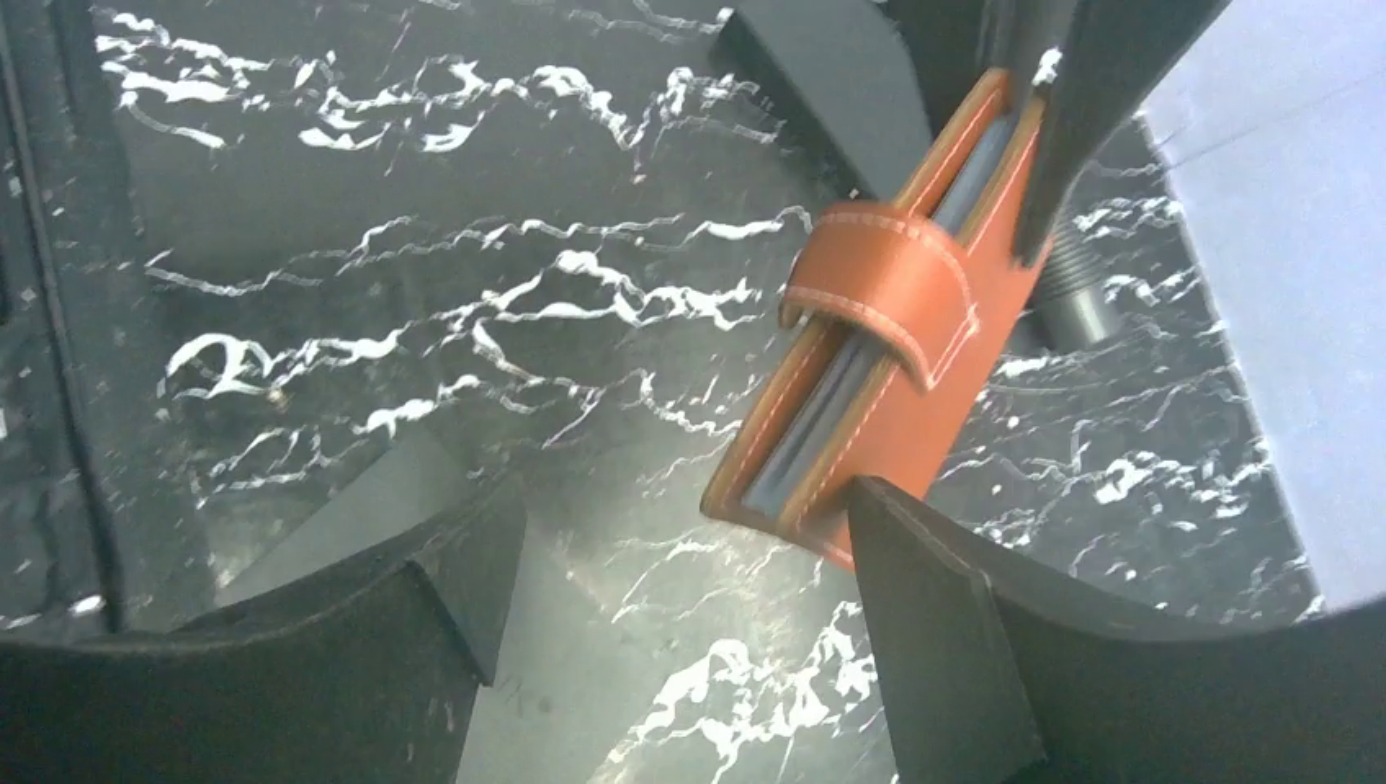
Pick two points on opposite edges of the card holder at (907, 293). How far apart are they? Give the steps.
Actual size ~ 11.5 cm
Edge pixels: (786, 539), (1006, 84)
Size in pixels = sqrt((1006 - 786)**2 + (539 - 84)**2) = 505 px
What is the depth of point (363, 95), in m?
0.358
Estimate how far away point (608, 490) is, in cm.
34.8
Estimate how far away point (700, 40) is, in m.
0.413
